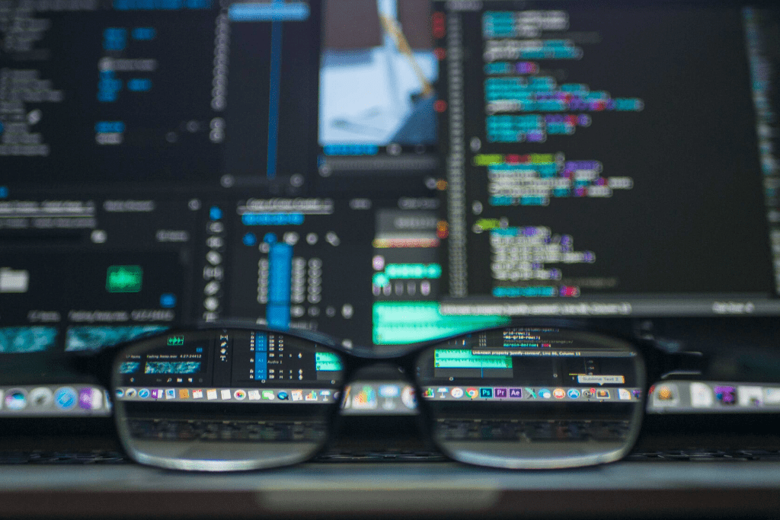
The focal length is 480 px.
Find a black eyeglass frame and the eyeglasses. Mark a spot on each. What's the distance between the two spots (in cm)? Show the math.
Black eyeglass frame: pixel (404, 362), depth ≈ 10.9 cm
Eyeglasses: pixel (315, 377), depth ≈ 11.1 cm
Difference across the image ≈ 2.1 cm
Depth difference = 11.1 − 10.9 = 0.2 cm
Distance = √(difference across the image² + depth difference²) = √(2.1² + 0.2²) = 2.1 cm
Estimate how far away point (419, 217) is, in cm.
15.6
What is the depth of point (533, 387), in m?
0.111
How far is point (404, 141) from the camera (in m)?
0.165
